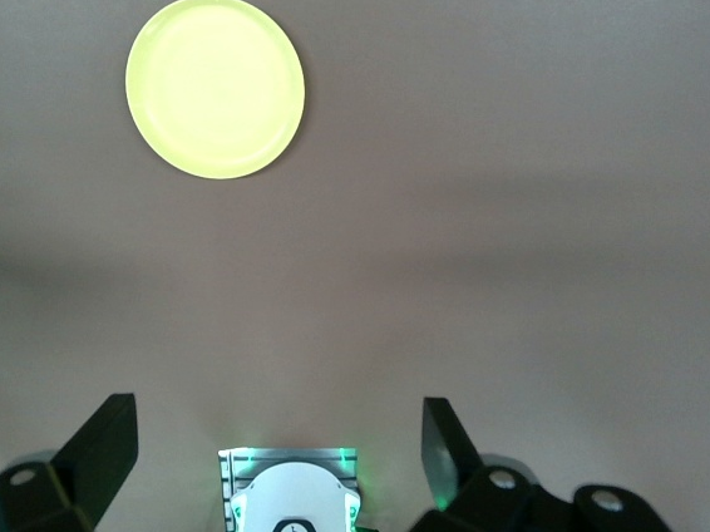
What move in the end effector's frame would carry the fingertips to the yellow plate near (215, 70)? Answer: 9.2 cm to the left / 18.8 cm up / 36.9 cm forward
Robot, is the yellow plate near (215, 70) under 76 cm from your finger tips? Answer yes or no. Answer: yes
